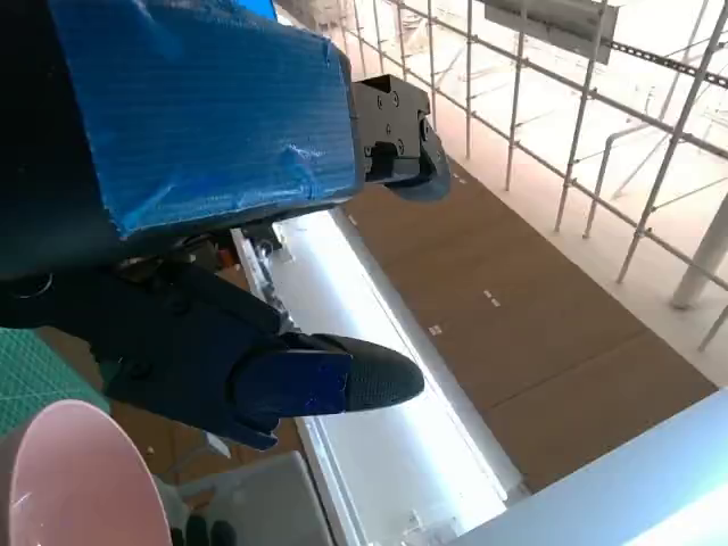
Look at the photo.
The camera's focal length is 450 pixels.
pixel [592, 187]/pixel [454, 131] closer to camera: pixel [592, 187]
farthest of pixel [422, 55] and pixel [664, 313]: pixel [422, 55]
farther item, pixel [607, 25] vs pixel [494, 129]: pixel [494, 129]
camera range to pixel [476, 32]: 3.38 m
